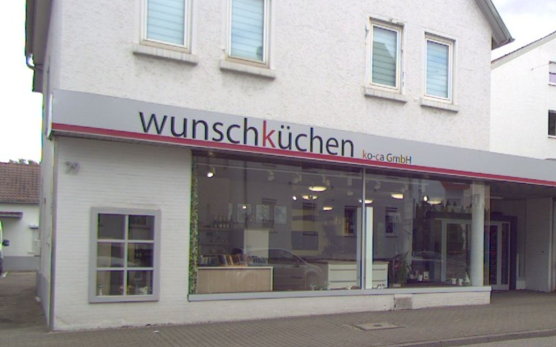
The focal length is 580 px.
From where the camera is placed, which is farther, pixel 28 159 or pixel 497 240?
pixel 28 159

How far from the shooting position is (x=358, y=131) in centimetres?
1143

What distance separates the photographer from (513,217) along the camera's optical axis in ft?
59.0

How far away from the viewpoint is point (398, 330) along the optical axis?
30.3 feet

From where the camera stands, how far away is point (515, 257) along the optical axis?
17783mm

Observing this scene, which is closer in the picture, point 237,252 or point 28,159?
point 237,252

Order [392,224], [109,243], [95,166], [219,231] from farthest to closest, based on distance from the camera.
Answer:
[392,224]
[219,231]
[109,243]
[95,166]

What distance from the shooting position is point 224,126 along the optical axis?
10.4 meters

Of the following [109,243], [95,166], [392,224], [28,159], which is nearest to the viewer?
[95,166]

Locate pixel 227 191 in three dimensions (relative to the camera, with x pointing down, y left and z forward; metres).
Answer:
(0.48, 1.31, 16.13)

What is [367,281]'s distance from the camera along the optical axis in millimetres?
11766

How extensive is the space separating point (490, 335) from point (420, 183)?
5.52 metres

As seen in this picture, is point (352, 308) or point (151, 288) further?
point (352, 308)

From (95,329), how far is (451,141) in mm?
8271

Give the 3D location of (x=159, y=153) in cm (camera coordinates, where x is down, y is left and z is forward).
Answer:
(-29, 195, 1042)

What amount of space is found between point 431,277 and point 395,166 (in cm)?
385

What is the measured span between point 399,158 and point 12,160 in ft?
110

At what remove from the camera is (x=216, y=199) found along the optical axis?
576 inches

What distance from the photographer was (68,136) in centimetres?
994

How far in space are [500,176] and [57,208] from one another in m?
9.09

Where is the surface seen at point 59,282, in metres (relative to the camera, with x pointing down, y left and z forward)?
(1.68, 3.36, 9.68)

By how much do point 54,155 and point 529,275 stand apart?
1389cm

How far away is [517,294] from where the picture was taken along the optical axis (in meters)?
13.9
